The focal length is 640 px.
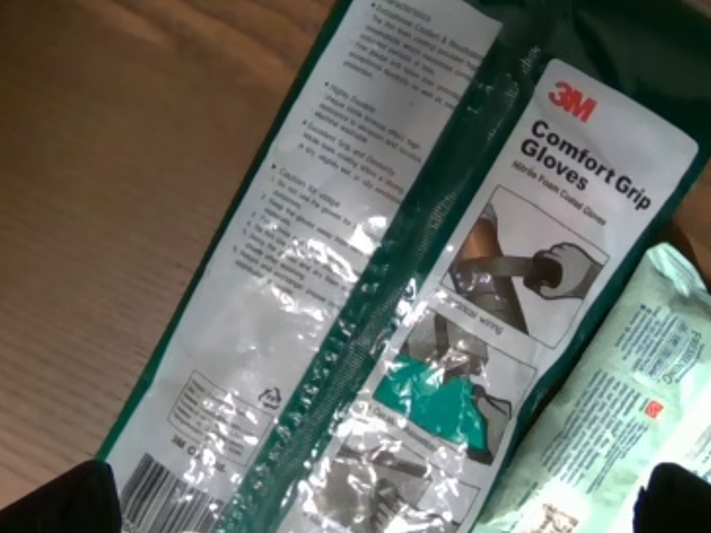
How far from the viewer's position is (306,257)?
22.4cm

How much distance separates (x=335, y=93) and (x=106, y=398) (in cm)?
14.5

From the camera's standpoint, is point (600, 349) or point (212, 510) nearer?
point (600, 349)

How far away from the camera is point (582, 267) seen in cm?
21.7

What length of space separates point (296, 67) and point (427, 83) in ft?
0.160

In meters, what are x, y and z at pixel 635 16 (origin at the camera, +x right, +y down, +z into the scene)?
(0.096, -0.085, 0.214)

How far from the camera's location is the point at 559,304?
21.7 centimetres

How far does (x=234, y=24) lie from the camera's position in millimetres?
229

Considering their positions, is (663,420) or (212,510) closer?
(663,420)

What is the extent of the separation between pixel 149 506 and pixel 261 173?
0.131 metres

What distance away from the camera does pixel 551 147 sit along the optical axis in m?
0.210

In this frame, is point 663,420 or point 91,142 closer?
point 663,420

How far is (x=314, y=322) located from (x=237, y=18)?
11.2 centimetres

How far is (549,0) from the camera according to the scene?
0.213 meters

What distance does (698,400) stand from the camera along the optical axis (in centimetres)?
20.8

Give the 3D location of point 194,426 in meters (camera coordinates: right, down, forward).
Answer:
(-0.059, 0.059, 0.234)

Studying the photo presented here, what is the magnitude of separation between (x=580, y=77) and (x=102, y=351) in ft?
0.658

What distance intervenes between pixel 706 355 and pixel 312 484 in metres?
0.143

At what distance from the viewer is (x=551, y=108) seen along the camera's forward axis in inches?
8.28

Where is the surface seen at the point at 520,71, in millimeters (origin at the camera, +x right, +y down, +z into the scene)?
(55, -65, 211)

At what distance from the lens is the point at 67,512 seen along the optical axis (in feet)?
0.266
